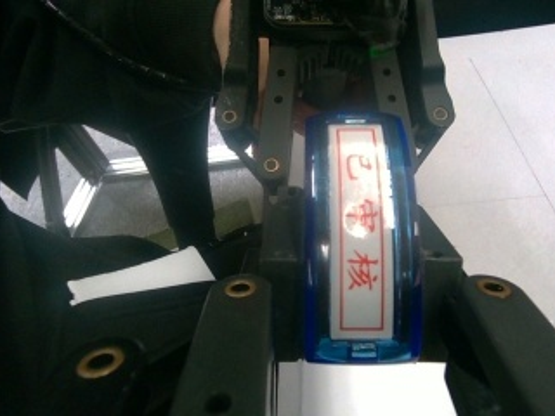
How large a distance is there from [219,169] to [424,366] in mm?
1264

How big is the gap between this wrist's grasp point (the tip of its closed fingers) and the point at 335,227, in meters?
0.033

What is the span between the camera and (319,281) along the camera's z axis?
0.256 feet

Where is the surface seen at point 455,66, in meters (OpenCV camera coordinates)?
(0.190, -0.151, 0.385)

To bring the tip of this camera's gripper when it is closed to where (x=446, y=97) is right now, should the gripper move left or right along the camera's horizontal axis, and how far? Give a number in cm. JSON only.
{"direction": "right", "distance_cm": 4.2}

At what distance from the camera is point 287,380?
0.739 feet

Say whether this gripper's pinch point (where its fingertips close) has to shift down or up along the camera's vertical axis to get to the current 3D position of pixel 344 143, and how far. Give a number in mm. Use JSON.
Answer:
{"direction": "up", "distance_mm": 21}

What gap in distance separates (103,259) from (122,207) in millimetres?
1149

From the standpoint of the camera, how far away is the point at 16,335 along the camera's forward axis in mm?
245

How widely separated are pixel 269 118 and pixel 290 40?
0.116 ft

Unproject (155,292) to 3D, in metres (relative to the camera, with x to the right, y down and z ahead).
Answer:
(-0.090, 0.063, 0.290)

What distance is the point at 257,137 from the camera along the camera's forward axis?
147 millimetres

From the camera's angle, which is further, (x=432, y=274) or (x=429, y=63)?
(x=429, y=63)

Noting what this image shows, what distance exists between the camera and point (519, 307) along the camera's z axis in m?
0.063

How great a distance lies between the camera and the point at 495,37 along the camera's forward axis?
40.2 centimetres

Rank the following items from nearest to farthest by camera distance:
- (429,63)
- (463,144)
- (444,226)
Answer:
(429,63) → (444,226) → (463,144)

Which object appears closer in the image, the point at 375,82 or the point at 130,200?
the point at 375,82

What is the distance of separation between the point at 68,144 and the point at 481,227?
146.3cm

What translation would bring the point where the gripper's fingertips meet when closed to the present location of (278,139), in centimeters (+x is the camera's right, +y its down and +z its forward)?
(-1.8, -3.0, 1.7)

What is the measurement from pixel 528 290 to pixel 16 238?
1.135ft

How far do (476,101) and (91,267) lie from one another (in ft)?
1.229

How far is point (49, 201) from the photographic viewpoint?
4.477 feet

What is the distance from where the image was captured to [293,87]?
0.450ft

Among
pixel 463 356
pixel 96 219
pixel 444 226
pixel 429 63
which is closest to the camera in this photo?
pixel 463 356

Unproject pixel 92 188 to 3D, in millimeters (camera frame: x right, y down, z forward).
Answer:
(-697, -76, 1493)

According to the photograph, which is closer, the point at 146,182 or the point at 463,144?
the point at 463,144

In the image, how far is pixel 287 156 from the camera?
126 mm
